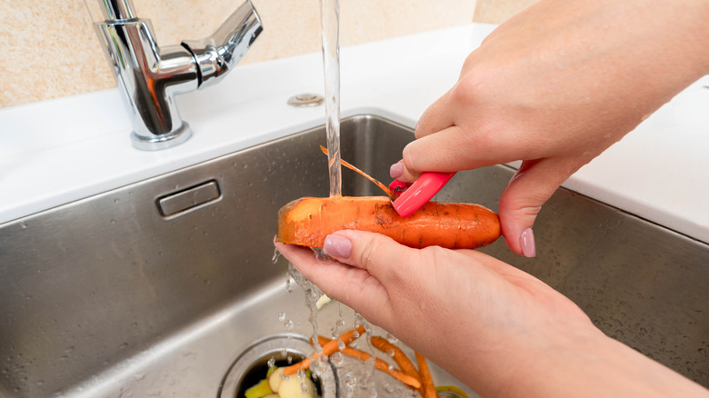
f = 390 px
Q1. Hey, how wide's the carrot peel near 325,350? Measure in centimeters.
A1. Probably around 1.1 centimeters.

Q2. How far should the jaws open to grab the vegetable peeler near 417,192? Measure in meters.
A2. 0.016 meters

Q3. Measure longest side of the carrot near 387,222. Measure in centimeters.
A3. About 16.4 centimeters.

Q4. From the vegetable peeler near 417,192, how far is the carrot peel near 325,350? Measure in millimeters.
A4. Close to 219 millimeters.

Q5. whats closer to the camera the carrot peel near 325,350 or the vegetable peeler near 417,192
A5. The vegetable peeler, by the look of it.

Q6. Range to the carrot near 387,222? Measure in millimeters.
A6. 291 millimeters or so.

